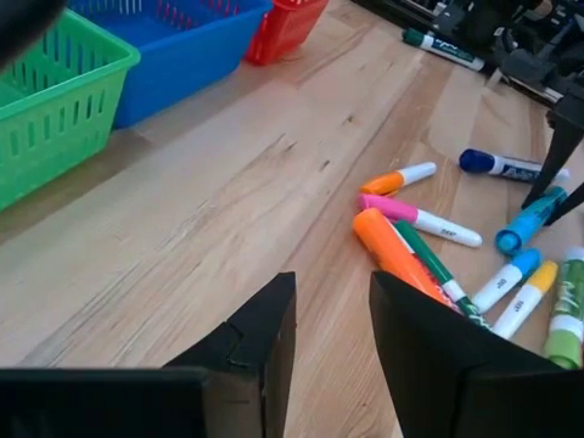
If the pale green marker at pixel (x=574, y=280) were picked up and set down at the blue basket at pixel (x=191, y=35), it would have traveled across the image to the left.
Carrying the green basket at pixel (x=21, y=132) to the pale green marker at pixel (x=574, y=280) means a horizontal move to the right in the frame.
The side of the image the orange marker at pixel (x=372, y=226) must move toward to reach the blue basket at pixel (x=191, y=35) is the left.
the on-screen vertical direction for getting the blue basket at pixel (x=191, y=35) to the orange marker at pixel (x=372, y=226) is down
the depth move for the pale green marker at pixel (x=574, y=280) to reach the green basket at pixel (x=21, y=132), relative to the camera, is closer
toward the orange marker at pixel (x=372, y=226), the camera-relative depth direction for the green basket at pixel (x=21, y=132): farther
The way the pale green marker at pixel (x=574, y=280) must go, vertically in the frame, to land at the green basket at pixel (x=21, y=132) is up.
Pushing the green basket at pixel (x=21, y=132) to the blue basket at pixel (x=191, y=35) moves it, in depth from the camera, farther
